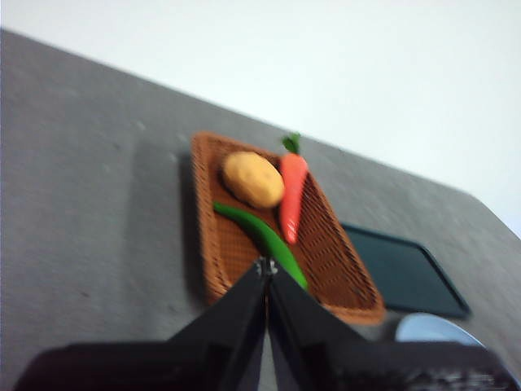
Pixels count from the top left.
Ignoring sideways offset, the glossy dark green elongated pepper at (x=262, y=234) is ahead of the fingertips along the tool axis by 10.9 inches.
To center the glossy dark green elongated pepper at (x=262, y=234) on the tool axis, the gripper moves 0.2 inches left and 4.8 inches down.
